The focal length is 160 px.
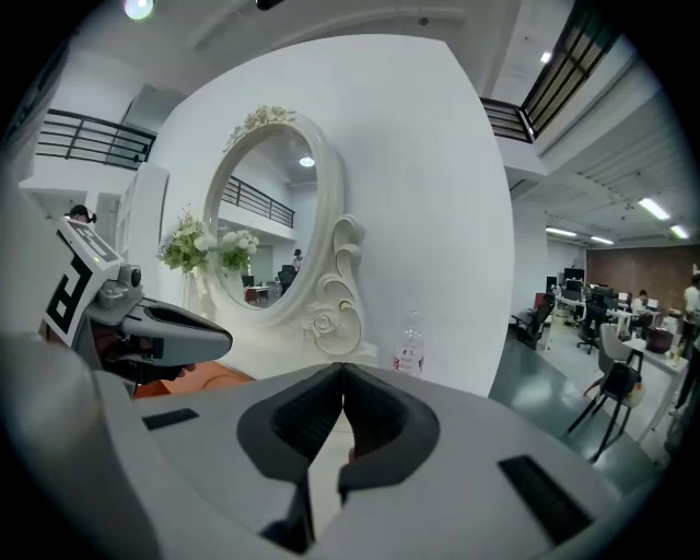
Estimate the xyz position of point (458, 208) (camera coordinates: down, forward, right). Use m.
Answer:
(-0.169, 0.309, 0.251)

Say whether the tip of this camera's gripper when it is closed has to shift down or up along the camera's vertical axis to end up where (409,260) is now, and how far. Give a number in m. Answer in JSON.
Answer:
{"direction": "up", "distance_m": 0.104}

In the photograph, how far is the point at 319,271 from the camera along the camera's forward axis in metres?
0.355

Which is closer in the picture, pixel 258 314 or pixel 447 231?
pixel 447 231

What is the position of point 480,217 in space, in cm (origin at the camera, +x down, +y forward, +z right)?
(-14.9, 29.6, 30.0)

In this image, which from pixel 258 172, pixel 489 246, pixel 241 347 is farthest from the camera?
pixel 258 172

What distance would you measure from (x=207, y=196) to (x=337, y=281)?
1.880ft

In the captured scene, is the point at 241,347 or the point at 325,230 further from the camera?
the point at 241,347

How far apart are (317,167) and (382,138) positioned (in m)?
0.191

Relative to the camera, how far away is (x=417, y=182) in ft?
1.085

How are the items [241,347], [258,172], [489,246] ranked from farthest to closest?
[258,172] → [241,347] → [489,246]

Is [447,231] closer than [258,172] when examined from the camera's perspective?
Yes

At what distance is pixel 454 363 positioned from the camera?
1.086ft

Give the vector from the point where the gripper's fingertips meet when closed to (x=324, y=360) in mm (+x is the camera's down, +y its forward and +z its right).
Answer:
(132, 268, -47)

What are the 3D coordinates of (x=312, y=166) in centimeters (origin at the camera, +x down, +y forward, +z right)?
(-30.9, 37.8, -9.1)

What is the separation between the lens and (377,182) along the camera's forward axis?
0.356 m

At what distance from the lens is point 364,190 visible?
367 millimetres

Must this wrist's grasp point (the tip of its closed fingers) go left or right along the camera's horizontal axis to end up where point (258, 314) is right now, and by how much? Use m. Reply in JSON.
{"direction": "left", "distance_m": 0.232}

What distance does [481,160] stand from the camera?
0.908 ft

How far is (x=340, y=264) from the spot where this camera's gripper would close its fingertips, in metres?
0.260

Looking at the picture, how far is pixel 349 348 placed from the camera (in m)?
0.356

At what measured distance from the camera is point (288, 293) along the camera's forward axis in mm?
377

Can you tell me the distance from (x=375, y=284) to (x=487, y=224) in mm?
295

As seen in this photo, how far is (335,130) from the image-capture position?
0.366 meters

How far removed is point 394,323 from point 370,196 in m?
0.305

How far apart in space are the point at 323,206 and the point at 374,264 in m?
0.173

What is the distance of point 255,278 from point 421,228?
54.4 cm
